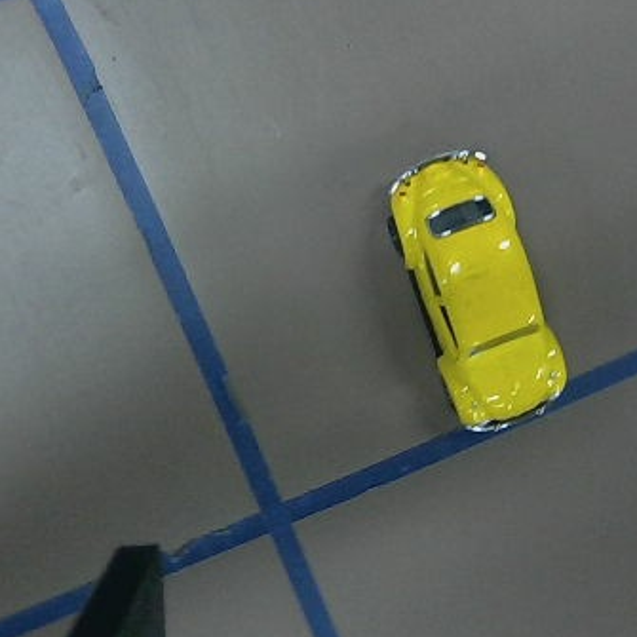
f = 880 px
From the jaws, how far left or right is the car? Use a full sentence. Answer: Compared with the fingertips, the car sits off to the side by 24 millimetres right.
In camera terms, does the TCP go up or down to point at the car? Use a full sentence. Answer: Seen from the hand camera, aiming at the car calls for a shift up.
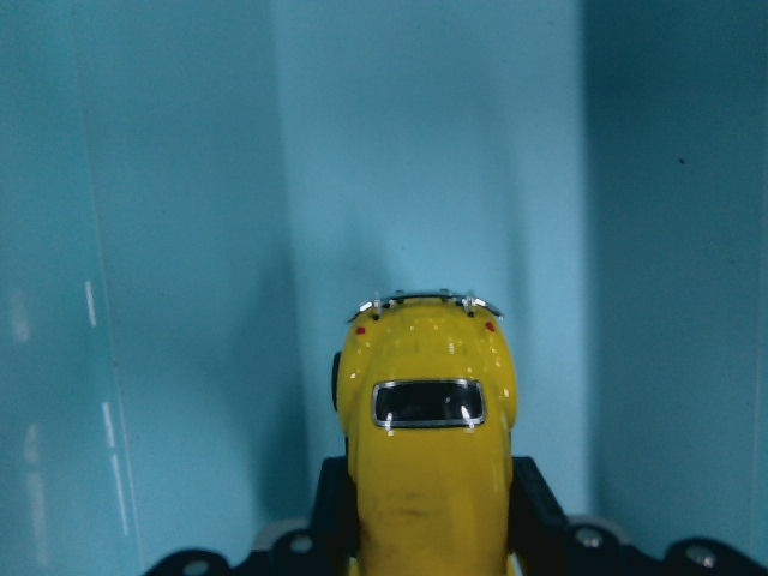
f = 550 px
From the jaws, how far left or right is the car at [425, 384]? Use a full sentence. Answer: Compared with the fingertips, the car sits off to the side by 3 millimetres left.
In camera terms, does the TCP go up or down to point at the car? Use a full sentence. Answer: Seen from the hand camera, aiming at the car calls for a shift up.
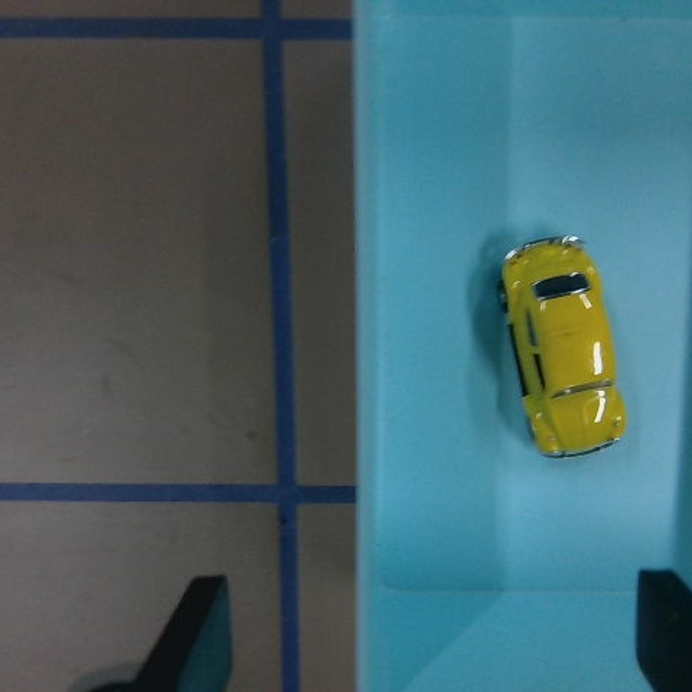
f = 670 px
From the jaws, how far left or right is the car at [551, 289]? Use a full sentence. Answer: Compared with the fingertips, the car sits off to the side by 68 millimetres right.
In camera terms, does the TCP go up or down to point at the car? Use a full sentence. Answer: Seen from the hand camera, aiming at the car calls for a shift up.
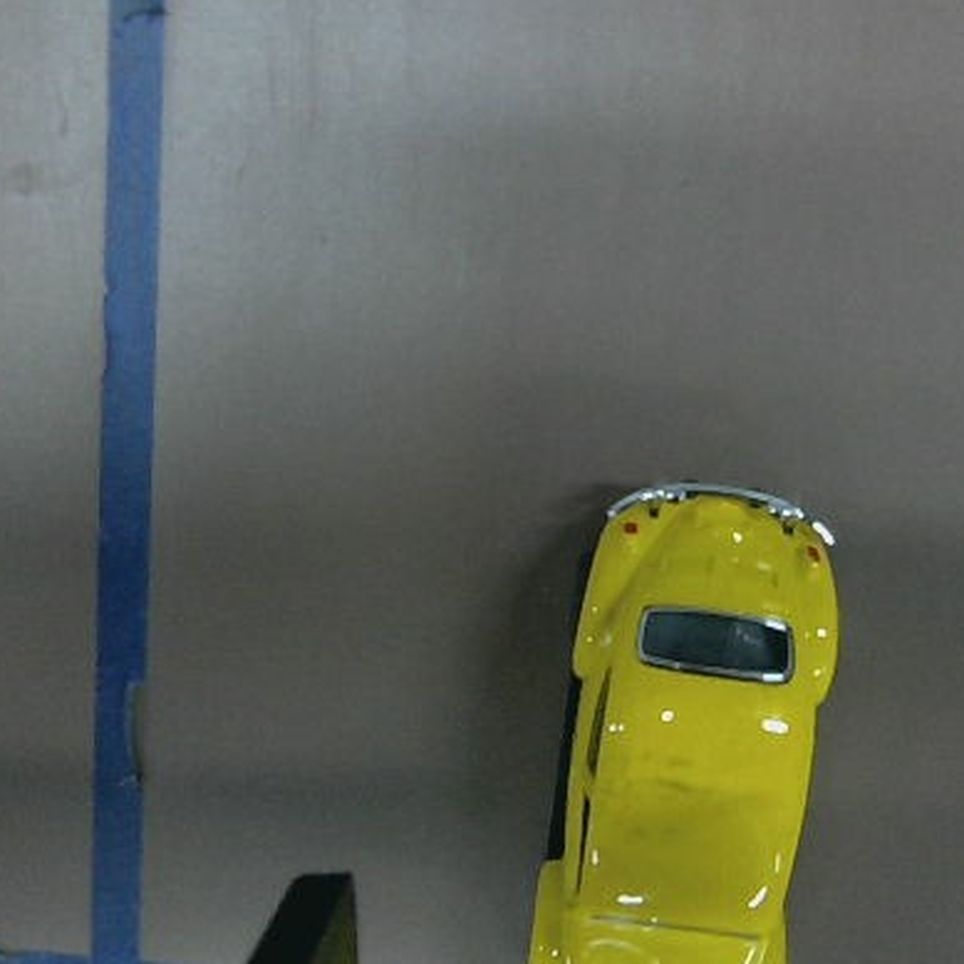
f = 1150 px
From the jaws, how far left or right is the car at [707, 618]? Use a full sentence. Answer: Compared with the fingertips, the car sits off to the side by 4 millimetres right.
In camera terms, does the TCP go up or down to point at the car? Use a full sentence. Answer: Seen from the hand camera, aiming at the car calls for a shift up.
